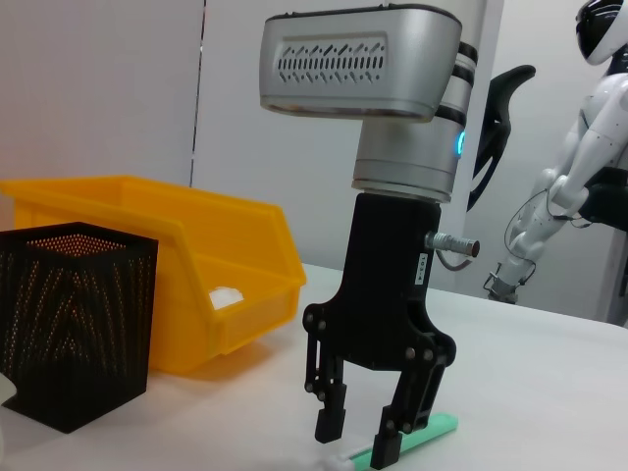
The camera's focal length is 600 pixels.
> What depth would a depth sensor at the camera report for the trash can at (186, 255) in inches? Leave out the unit.
16.0
> More than 40 inches between the camera and pixel (119, 287)? Reply YES or NO.
NO.
> How far back from the lens is pixel (246, 22) in inches? Leave out the unit.
32.1
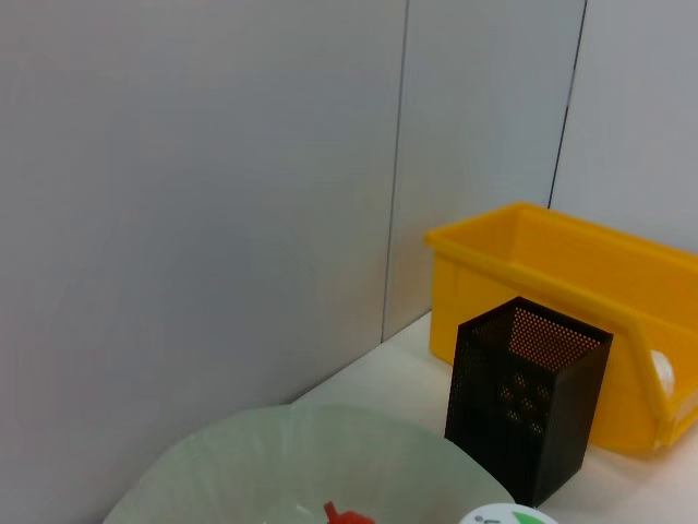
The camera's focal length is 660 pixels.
> What depth would a depth sensor at the camera report for pixel (540, 444) in inches? Leave out the unit.
16.1
> More than 7 inches between the camera and pixel (153, 185)? Reply YES or NO.
YES.
> How far back from the lens is the fruit plate at (219, 460) in inches? Leave out the unit.
15.9
